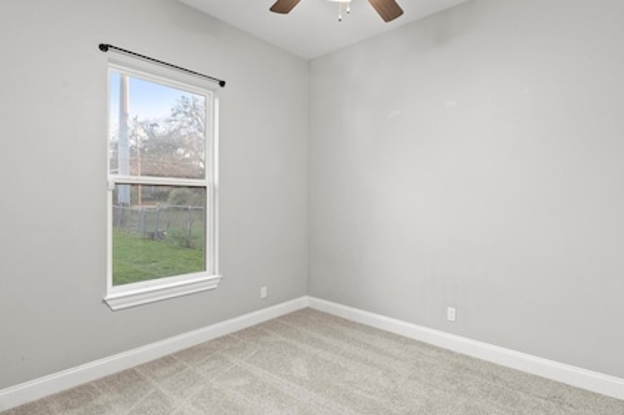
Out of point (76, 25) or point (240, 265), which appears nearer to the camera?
point (76, 25)

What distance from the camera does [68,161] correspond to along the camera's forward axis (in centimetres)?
263

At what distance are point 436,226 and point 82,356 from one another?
288 centimetres

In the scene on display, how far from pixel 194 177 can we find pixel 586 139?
319 cm

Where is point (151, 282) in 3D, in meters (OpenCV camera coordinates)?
(-1.30, 0.63, 3.14)

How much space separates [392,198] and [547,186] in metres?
1.37

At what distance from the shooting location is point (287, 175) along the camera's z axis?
4.09m

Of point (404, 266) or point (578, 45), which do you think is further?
point (404, 266)

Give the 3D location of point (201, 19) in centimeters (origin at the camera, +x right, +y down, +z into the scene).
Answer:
(-94, -167, 329)

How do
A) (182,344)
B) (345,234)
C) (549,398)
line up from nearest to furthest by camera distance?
(549,398), (182,344), (345,234)

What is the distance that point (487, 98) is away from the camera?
109 inches

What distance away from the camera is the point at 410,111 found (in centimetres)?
328

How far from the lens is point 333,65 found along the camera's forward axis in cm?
398

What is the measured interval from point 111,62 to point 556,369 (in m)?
3.96

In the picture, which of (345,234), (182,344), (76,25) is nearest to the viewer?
(76,25)

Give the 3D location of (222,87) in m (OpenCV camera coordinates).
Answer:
(-0.81, -1.13, 3.47)

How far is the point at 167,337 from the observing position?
3.13 m

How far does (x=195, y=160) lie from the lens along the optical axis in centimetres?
346

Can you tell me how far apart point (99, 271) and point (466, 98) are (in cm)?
316

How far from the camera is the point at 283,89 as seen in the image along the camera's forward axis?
13.2 ft

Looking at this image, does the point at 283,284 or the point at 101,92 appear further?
the point at 283,284

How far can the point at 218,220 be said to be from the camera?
349cm

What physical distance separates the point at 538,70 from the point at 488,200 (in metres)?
1.03
